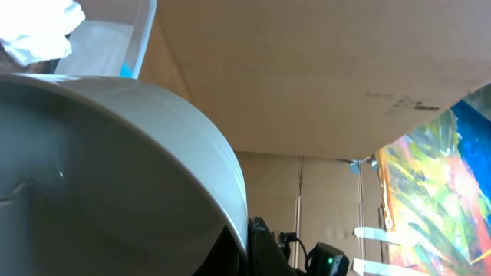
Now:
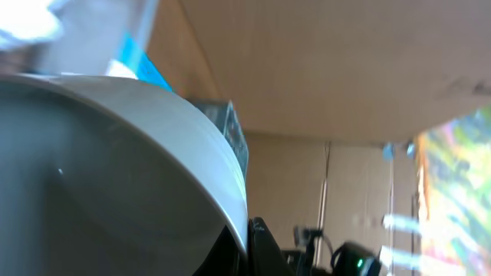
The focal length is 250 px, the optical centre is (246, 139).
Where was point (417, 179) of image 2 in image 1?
[382, 191]
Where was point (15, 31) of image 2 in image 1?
[32, 49]
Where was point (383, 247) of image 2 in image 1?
[356, 258]
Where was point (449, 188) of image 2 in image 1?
[409, 199]
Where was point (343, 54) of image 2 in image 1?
[305, 76]
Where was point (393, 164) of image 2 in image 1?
[360, 178]
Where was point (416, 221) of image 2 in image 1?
[383, 230]
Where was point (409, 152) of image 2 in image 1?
[373, 167]
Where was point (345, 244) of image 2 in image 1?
[317, 244]
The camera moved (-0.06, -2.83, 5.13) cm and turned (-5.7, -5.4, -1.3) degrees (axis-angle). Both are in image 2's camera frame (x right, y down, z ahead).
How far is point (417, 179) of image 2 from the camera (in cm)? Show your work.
Match in image 1: (382, 191)
Lens distortion: small
With the camera's turn undone = (382, 191) rotated by (5.7, 5.4, 1.3) degrees = (411, 171)
Disparity in y = 171 - 179 = -8 px, too small to triangulate
Depth by eye ≈ 111.0 cm
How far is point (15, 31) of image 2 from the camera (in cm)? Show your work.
Match in image 1: (32, 49)
Lens distortion: small
With the camera's turn undone = (32, 49) rotated by (5.7, 5.4, 1.3) degrees = (65, 23)
Disparity in x = 65 - 15 = 50 px
Pixels from centre = 65 - 246 = -181 px
Depth = (focal length × move right - pixels from centre × move ahead) / disparity = (250 × (-0.06) - (-181) × 5.13) / 50 = (-15 - (-928.53)) / 50 = 913.53 / 50 = 18.3 cm
